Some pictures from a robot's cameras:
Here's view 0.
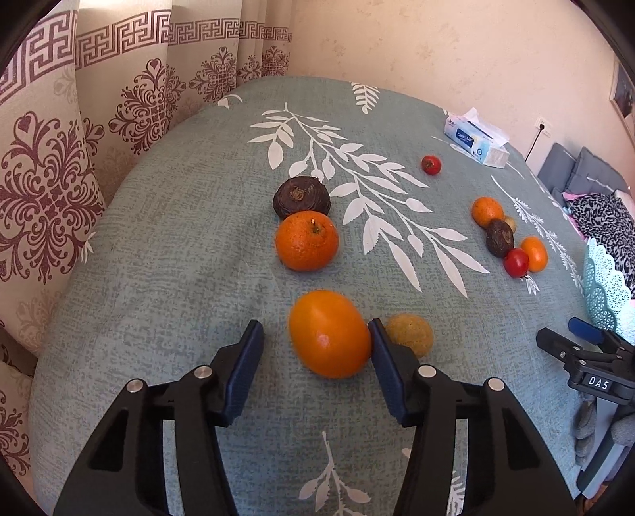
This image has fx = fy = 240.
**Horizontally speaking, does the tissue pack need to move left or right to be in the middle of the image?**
left

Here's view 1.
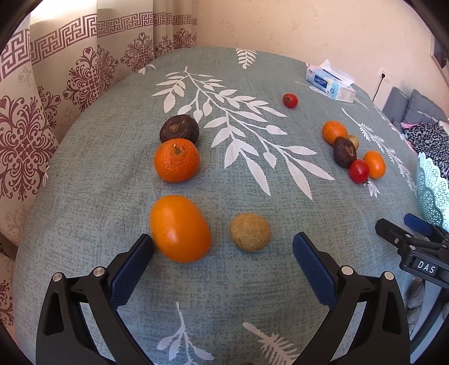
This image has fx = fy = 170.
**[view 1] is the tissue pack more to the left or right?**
right

